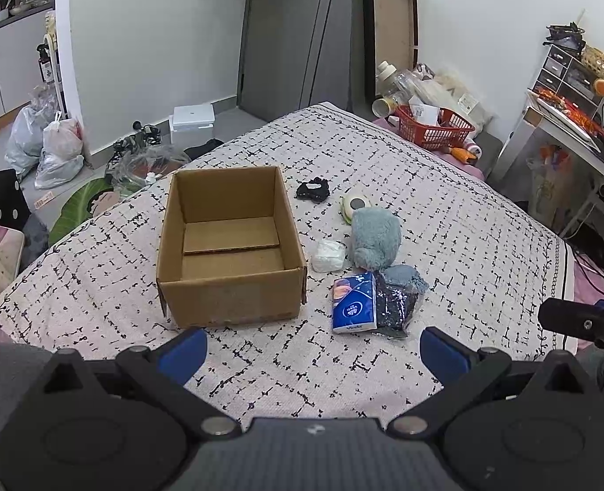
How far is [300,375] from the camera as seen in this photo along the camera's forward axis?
0.35m

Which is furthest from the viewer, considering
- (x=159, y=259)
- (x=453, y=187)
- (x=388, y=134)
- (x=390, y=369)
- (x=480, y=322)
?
(x=388, y=134)

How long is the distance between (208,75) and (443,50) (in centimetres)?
115.4

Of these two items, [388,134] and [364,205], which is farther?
[388,134]

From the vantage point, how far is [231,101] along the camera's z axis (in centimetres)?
175.0

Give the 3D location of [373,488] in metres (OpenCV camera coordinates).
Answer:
(0.011, 0.040, 0.042)

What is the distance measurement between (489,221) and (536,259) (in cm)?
13.0

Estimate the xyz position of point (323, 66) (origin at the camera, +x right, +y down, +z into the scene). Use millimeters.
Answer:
(92, -821, 1344)

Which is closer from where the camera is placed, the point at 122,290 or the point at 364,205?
the point at 122,290

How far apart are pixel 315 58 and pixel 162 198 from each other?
117.5 cm

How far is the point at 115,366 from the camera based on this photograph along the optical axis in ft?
0.27

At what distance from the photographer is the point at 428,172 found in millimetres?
685

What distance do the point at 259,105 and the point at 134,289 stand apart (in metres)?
1.57

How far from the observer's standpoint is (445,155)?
799mm

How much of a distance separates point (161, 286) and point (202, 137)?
1.24 m

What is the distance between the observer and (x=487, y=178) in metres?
0.89

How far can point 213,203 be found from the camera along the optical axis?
0.48 meters

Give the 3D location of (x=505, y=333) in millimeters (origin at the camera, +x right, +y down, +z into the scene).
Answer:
(305, 132, 412)

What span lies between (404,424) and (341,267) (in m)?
0.40

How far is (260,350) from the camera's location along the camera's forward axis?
0.37 meters

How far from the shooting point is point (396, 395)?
33.9 centimetres

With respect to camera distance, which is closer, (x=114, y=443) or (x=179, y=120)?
(x=114, y=443)

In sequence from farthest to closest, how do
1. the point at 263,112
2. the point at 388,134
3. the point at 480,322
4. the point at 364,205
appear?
1. the point at 263,112
2. the point at 388,134
3. the point at 364,205
4. the point at 480,322
